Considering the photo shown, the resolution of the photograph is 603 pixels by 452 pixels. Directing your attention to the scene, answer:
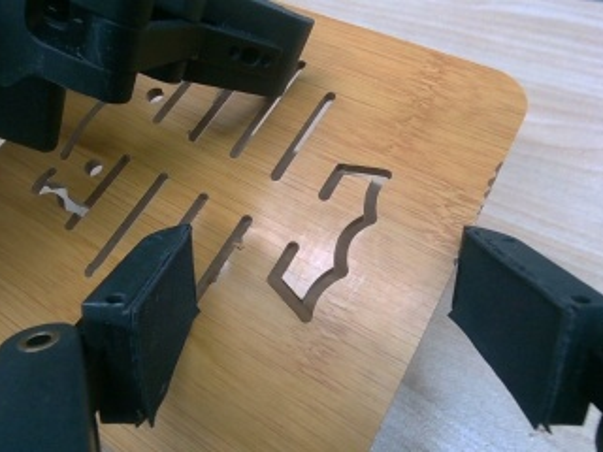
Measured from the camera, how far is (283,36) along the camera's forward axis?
0.355 feet

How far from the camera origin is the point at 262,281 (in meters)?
0.093

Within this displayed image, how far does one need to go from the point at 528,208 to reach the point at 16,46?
0.181m

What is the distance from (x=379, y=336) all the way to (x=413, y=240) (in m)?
0.023

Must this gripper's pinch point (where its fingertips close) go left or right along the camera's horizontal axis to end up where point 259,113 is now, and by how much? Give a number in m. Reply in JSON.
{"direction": "left", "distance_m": 0.018}

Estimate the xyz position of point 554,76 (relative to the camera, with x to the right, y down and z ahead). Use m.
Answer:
(0.131, -0.077, 0.212)

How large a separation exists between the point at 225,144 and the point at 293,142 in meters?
0.019

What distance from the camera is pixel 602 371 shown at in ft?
0.209

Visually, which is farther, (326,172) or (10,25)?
(326,172)

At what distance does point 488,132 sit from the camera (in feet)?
0.330

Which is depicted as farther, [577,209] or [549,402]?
[577,209]

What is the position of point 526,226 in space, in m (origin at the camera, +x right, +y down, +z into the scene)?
(0.092, 0.000, 0.170)

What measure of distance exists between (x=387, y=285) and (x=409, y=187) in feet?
0.081

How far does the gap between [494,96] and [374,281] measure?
57 millimetres

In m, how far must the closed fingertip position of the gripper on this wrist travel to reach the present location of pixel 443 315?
0.066

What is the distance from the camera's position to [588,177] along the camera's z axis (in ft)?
0.588

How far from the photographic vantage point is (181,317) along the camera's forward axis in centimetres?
8.2

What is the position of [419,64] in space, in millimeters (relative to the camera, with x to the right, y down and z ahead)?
(33, -45, 114)

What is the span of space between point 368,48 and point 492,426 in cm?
12.6

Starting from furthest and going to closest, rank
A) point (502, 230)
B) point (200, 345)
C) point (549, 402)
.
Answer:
point (502, 230) > point (200, 345) > point (549, 402)

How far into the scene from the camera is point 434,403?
5.43 inches

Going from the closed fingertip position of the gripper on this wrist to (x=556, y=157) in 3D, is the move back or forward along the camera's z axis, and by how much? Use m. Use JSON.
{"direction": "forward", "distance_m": 0.074}

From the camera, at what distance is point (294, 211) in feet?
0.325

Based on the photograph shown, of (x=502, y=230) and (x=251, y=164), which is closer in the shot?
(x=251, y=164)

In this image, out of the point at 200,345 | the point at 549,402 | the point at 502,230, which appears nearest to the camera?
the point at 549,402

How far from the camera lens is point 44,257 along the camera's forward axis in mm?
102

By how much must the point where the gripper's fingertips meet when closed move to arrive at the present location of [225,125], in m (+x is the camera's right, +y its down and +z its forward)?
(-0.027, -0.035, 0.002)
